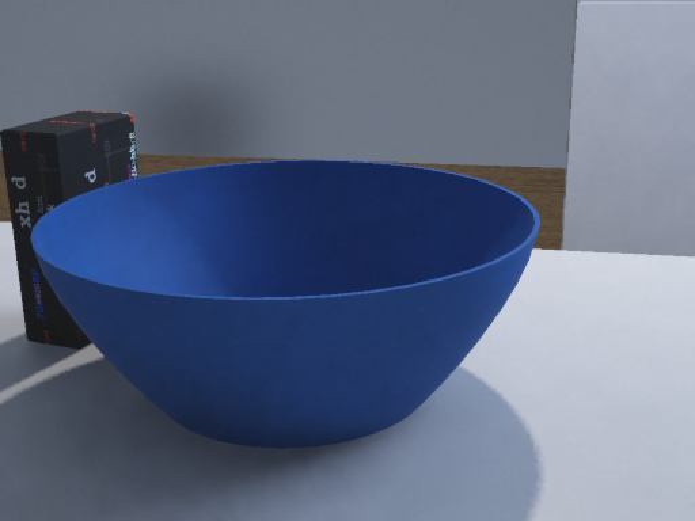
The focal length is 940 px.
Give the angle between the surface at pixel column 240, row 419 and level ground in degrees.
54
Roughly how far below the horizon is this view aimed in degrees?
18
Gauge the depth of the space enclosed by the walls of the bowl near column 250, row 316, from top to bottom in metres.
0.055
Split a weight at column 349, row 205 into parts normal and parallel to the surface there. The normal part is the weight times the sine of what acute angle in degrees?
24
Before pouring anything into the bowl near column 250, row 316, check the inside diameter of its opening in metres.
0.151
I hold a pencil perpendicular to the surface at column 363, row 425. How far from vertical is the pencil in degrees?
52
